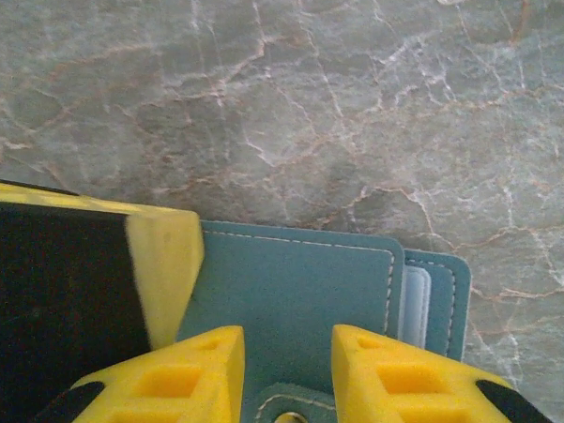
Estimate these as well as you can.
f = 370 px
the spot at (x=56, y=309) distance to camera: 7 cm
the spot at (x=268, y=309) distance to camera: 11 cm
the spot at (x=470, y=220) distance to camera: 11 cm
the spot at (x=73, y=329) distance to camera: 7 cm
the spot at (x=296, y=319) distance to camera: 11 cm
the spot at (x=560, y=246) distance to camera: 11 cm
